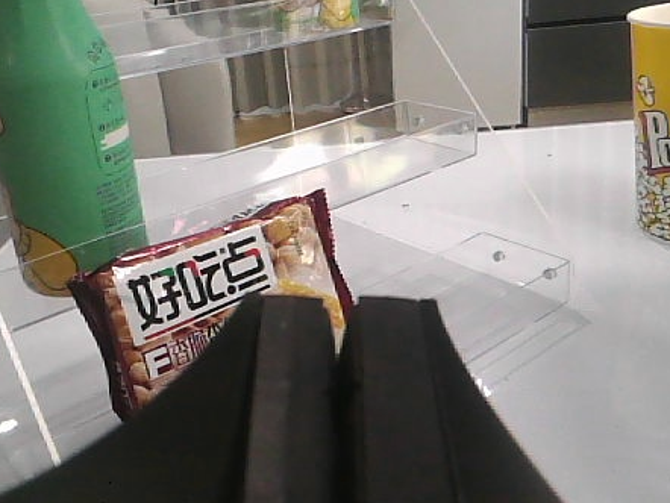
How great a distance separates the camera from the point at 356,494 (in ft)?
0.244

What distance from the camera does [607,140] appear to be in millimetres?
852

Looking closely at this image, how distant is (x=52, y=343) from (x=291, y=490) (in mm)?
503

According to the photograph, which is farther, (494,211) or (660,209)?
(494,211)

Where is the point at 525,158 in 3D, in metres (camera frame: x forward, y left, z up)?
(0.818, -0.211, 0.103)

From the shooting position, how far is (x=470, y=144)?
52.7 centimetres

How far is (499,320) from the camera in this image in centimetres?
51.5

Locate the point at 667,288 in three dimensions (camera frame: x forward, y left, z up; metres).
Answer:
(0.535, -0.237, -0.026)

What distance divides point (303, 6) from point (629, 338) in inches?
11.96

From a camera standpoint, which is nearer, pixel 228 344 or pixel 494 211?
pixel 228 344

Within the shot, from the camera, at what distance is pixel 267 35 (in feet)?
1.576

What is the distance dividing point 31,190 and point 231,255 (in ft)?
0.323

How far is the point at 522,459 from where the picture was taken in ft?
0.268

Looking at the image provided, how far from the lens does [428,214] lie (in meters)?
0.697

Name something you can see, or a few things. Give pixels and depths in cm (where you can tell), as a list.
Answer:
- dark red snack wrapper (219, 297): 36.2 cm
- clear acrylic tiered shelf (309, 153)

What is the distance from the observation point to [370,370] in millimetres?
94

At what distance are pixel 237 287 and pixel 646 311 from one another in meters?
0.295

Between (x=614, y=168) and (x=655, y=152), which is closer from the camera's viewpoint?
(x=655, y=152)
